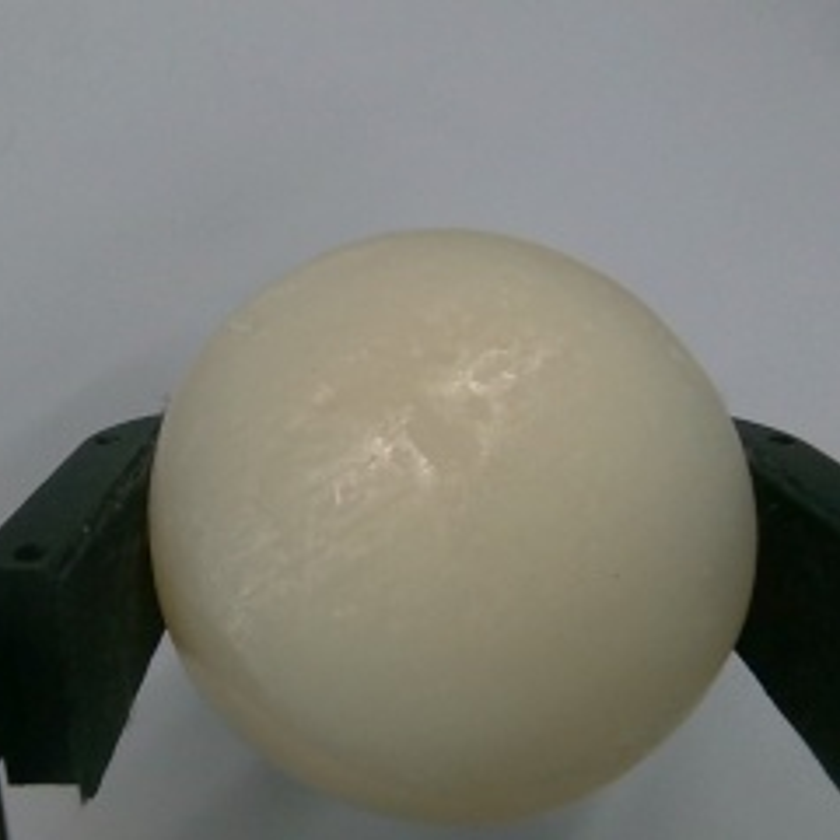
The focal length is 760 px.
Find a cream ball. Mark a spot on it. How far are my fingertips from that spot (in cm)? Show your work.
Where the fingertips would meet: at (418, 470), depth ≈ 11.4 cm
Cream ball: at (453, 509), depth ≈ 7.0 cm
Forward = object depth - fingertip depth = 7.0 - 11.4 = -4.4 cm
Right of the fingertips ≈ 0.0 cm
Down from the fingertips ≈ 0.1 cm
Distance = sqrt(forward^2 + right^2 + down^2) = sqrt((-4.4)^2 + 0.0^2 + 0.1^2) = 4.4 cm
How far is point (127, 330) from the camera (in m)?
0.171
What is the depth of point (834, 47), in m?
0.212
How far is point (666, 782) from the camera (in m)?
0.134
